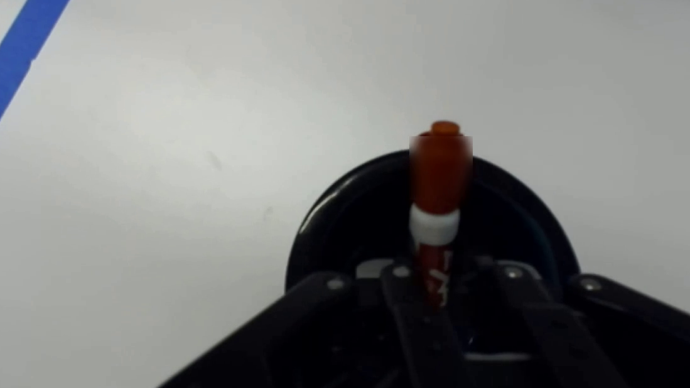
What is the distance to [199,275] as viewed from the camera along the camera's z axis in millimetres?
249

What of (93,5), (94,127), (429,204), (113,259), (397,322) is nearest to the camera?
(397,322)

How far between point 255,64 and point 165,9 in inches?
2.75

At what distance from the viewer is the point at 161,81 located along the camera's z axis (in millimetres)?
280

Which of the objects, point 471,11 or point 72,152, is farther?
point 471,11

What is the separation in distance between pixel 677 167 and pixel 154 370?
0.317 metres

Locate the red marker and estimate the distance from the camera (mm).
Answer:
(441, 196), 152 mm

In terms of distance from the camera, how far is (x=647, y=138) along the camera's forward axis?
0.918 ft

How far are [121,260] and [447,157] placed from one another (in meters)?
0.191

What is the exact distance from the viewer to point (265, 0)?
29.8 centimetres

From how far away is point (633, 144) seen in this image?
0.914 feet

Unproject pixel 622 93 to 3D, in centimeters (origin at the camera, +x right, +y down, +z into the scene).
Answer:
(17.2, -6.3, 28.8)

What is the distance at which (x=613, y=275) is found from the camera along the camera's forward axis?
0.841 feet

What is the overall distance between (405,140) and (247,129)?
0.094 metres

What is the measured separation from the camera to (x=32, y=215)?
0.255m

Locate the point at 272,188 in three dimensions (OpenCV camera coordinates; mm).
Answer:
(-42, -3, 263)

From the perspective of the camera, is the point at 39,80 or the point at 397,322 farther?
the point at 39,80

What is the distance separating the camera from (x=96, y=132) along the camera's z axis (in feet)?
0.883
